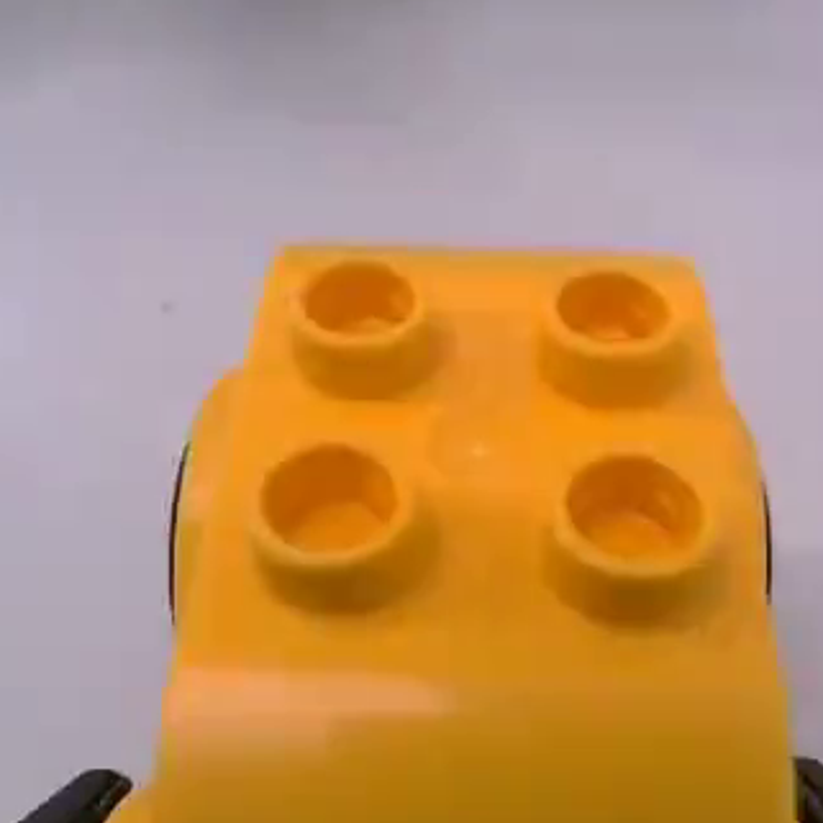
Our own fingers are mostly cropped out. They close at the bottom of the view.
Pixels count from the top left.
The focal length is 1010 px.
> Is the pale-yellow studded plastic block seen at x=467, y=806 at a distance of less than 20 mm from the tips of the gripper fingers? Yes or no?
no
